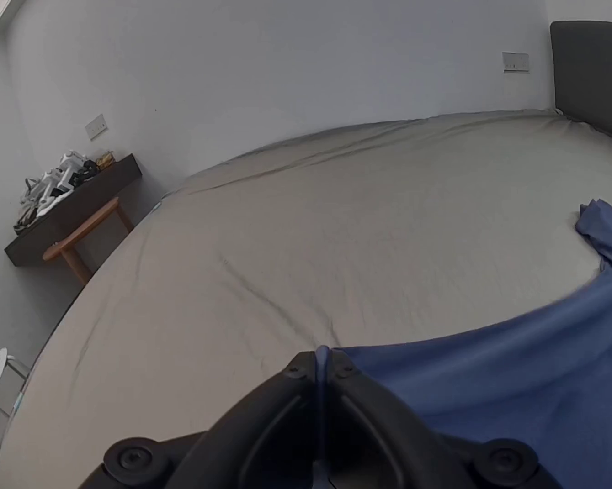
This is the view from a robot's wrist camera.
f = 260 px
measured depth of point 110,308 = 469 millimetres
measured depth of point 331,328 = 305 millimetres
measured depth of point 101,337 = 397 millimetres
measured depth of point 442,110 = 968 millimetres
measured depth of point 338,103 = 1003 millimetres
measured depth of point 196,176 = 1161 millimetres
